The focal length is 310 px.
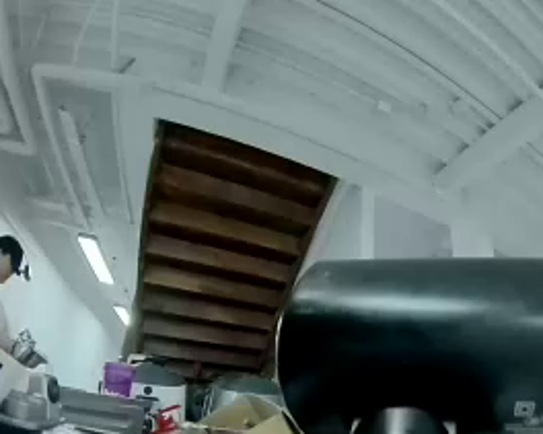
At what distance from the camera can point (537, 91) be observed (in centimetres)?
125.9

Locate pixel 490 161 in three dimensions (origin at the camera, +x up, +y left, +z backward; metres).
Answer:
(0.458, -1.377, -1.762)

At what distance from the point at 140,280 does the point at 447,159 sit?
2.570m

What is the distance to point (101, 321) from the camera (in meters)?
4.494

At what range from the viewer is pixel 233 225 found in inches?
99.71

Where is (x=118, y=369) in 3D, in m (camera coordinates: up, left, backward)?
(-0.683, 0.804, -1.450)

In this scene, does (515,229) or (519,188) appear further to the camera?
(515,229)

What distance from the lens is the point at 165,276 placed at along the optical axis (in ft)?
8.773

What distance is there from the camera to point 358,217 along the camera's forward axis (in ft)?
6.819

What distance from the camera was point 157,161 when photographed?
2270 mm

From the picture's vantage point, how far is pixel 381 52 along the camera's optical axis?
1.654 meters

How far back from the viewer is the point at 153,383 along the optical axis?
179.0 cm

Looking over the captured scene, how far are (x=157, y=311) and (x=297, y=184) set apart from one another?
164.4cm

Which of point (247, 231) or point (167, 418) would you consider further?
point (247, 231)

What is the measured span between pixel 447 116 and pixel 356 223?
0.919 meters

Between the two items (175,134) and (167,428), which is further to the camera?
(175,134)

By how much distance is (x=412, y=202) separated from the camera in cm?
216.6

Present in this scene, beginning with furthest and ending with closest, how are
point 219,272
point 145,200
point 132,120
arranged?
point 219,272 → point 145,200 → point 132,120

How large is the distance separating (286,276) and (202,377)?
144.0cm

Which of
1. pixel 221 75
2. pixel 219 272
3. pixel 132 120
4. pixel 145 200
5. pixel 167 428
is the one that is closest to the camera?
pixel 167 428

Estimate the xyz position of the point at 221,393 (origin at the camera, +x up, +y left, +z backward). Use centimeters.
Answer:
(-118.2, 41.9, -199.9)

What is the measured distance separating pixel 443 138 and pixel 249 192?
1424 millimetres

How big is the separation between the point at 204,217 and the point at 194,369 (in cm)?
157.4
